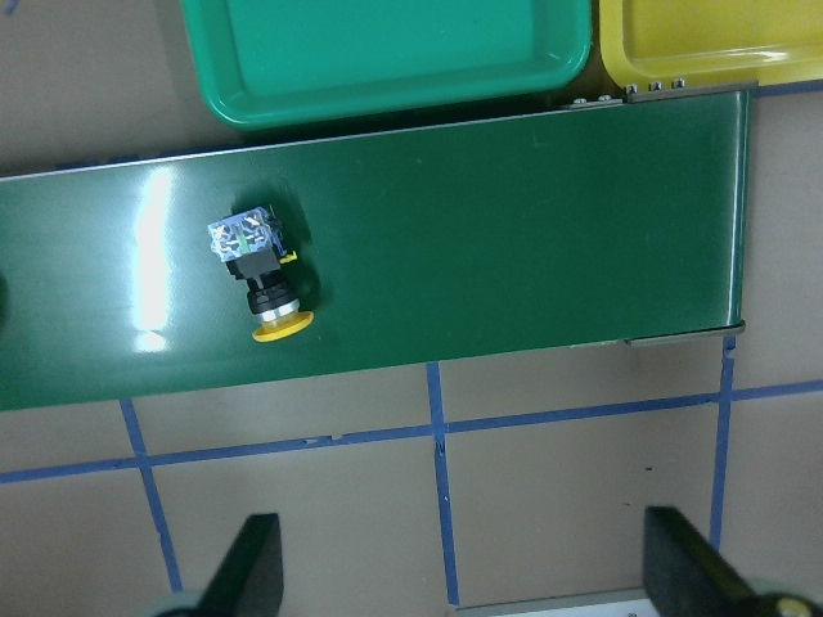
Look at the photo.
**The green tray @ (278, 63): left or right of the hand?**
Left, as far as I can tell.

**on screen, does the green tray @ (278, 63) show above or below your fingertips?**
In the photo, the green tray @ (278, 63) is above the fingertips.

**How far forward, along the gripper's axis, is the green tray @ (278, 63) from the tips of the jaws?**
The green tray @ (278, 63) is 26.4 centimetres ahead.

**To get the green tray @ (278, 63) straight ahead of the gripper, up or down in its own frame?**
It's up.

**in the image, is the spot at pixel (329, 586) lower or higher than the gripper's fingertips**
In the image, the spot at pixel (329, 586) appears lower than the gripper's fingertips.

